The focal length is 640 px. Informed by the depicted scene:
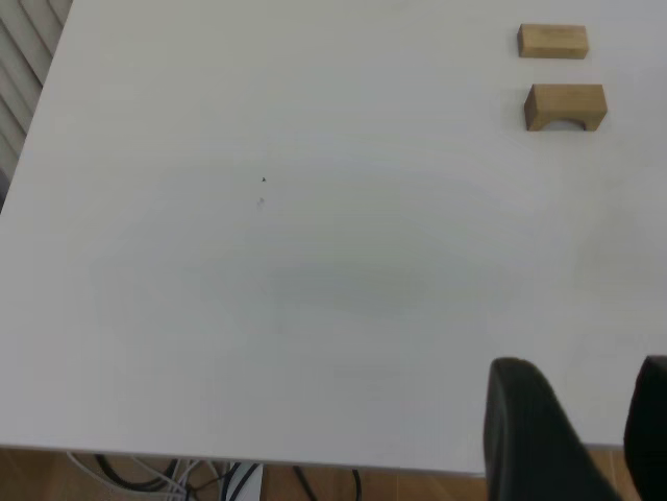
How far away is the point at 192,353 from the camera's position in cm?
49.5

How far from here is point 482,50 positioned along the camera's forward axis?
62.5 centimetres

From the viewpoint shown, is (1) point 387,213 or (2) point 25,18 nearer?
(1) point 387,213

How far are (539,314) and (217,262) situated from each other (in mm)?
263

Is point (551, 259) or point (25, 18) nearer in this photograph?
point (551, 259)

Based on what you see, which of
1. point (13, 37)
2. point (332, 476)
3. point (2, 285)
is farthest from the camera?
point (332, 476)

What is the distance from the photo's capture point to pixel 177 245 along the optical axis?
1.761 ft

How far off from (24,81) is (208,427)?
0.460m

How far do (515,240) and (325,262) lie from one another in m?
0.159

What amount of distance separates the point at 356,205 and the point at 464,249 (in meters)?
0.099

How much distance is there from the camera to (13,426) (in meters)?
0.473

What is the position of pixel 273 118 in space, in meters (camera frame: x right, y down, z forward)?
(-0.062, -0.130, 0.594)

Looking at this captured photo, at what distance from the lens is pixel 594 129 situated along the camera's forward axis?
1.892 feet

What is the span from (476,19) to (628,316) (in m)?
0.330

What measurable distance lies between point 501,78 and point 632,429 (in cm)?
53.3

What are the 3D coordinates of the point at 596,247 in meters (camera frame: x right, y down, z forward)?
(0.210, -0.008, 0.529)

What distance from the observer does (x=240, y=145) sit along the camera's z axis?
0.581 meters

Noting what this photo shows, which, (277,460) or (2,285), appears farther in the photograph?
(2,285)

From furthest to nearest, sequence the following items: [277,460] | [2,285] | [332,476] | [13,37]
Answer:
[332,476], [13,37], [2,285], [277,460]

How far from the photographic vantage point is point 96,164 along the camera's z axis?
57.4 cm

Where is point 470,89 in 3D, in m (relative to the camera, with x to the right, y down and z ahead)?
(0.123, -0.159, 0.605)

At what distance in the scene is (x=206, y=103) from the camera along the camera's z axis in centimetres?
60.2

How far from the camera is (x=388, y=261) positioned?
527 millimetres
